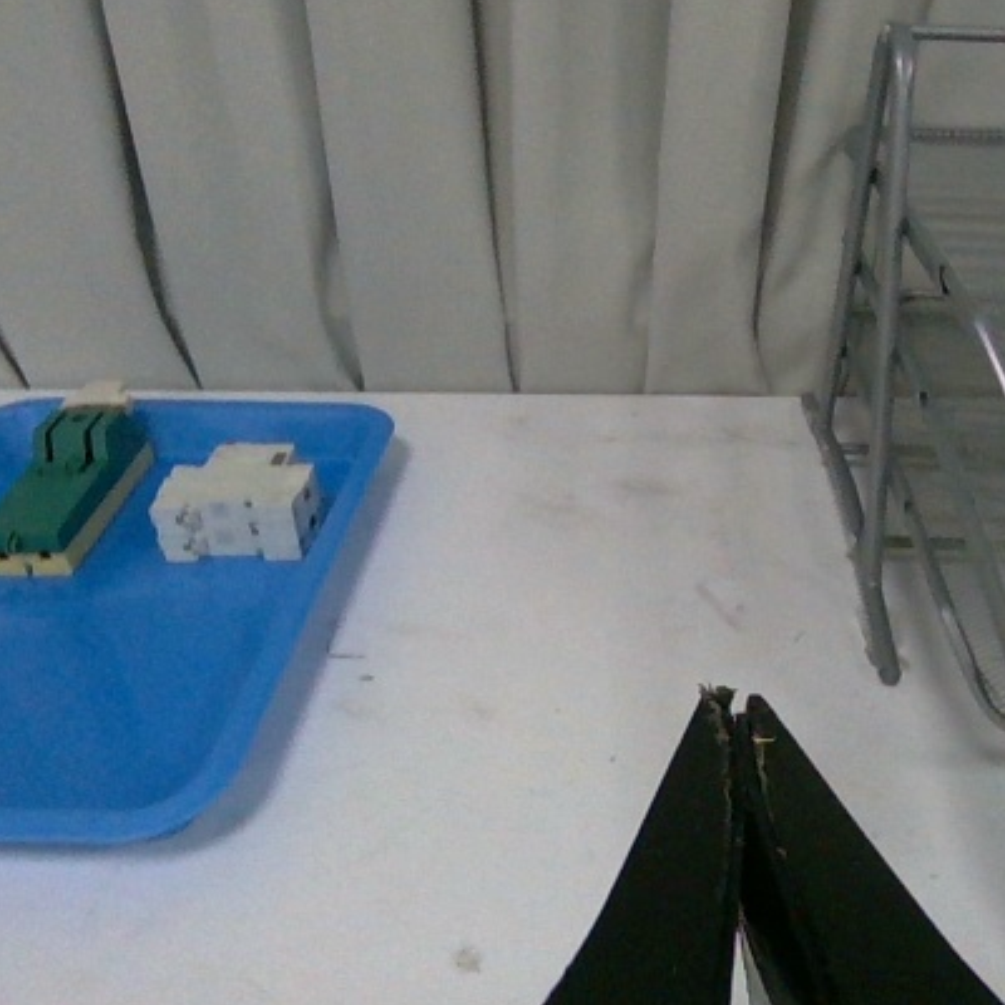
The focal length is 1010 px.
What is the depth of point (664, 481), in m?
0.614
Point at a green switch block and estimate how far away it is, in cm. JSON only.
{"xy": [64, 486], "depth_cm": 54.6}
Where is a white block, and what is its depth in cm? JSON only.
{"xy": [239, 506], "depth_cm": 52.1}
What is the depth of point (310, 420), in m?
0.624
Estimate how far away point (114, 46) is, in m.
0.557
